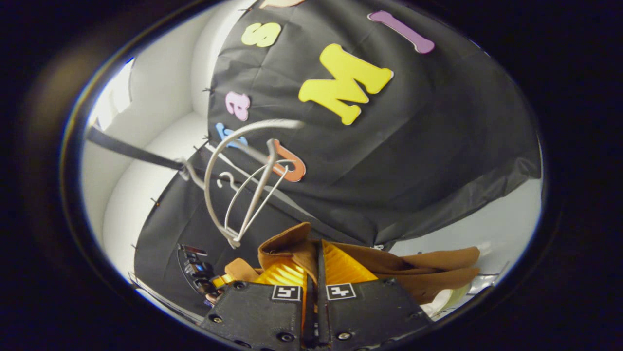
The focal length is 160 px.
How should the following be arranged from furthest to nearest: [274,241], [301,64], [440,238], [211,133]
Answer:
[211,133]
[440,238]
[301,64]
[274,241]

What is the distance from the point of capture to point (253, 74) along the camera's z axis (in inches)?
22.72

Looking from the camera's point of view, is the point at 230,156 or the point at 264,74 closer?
the point at 264,74

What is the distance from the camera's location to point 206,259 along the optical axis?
80.7 centimetres

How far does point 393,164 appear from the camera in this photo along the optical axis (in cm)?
71.0

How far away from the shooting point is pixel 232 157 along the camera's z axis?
1088 millimetres

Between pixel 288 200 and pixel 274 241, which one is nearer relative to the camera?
pixel 274 241

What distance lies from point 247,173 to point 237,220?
416 mm

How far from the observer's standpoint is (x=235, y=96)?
703mm

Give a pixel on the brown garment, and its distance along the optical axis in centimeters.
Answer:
(292,246), 12.7 centimeters

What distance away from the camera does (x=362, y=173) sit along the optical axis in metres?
0.823

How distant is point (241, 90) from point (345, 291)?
3.147ft

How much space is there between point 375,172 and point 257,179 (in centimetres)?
80.8

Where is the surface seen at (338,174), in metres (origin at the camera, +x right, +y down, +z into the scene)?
(0.148, -0.034, 0.880)

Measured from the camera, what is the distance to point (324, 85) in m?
0.541

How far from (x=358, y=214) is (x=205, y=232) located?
116.0cm

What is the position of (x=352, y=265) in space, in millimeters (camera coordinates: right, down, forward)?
(28, 71, 96)

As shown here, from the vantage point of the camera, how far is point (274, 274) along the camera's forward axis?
0.287ft

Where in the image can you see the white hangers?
[256,202]
